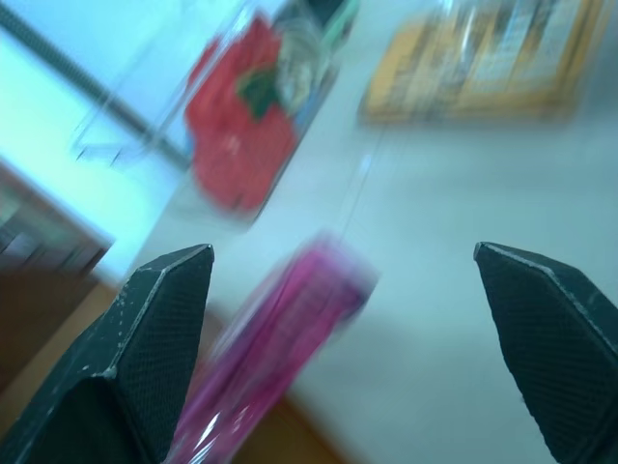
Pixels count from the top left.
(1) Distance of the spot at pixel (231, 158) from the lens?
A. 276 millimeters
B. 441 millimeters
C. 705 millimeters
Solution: B
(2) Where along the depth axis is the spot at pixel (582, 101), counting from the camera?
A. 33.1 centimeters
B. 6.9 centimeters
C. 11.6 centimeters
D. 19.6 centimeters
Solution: A
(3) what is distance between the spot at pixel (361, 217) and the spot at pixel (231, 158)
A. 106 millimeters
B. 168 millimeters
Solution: B
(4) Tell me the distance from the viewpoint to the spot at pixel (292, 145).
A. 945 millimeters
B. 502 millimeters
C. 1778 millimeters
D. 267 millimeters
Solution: B
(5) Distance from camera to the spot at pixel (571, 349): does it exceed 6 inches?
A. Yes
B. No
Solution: B
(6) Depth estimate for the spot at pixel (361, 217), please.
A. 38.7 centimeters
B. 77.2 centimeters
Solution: A
